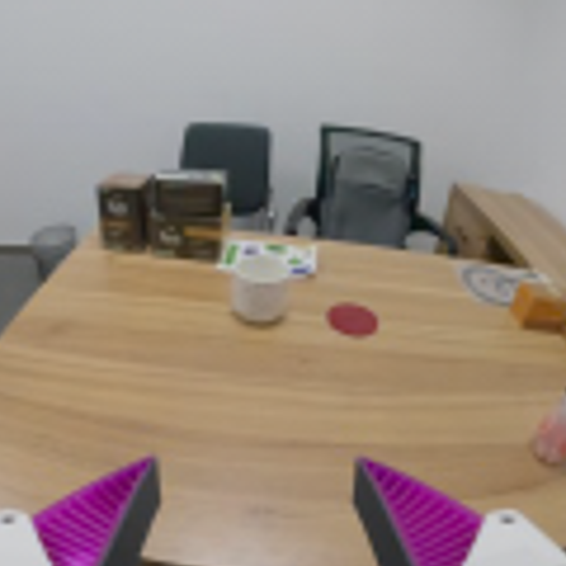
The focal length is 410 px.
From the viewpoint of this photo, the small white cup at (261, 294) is 62.3cm away.
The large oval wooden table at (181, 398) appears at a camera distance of 51.5cm.
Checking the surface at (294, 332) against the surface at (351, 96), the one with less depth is the surface at (294, 332).
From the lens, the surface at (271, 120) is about 183.4cm away.
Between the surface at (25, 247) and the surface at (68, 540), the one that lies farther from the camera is the surface at (25, 247).
